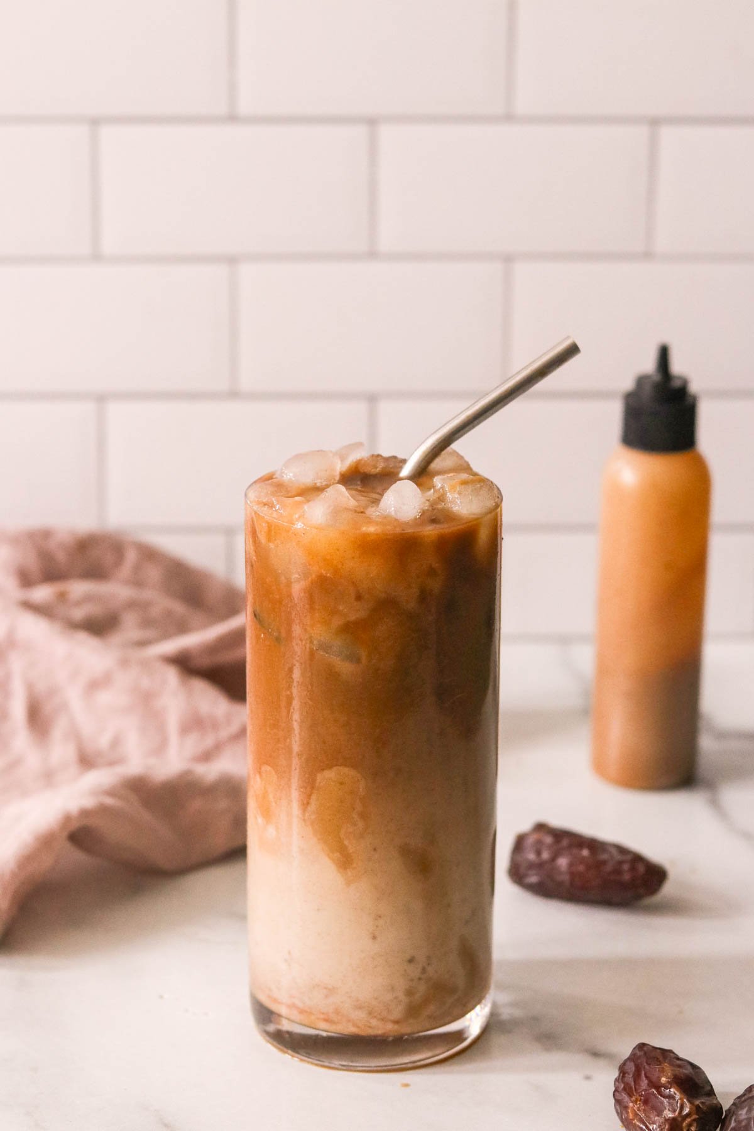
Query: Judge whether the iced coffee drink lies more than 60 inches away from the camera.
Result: No.
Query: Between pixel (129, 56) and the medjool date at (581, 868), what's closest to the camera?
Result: The medjool date at (581, 868).
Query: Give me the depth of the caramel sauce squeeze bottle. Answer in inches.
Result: 29.3 inches.
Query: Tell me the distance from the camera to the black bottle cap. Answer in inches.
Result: 28.6 inches.
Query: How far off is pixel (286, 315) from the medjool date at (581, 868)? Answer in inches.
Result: 11.3 inches.
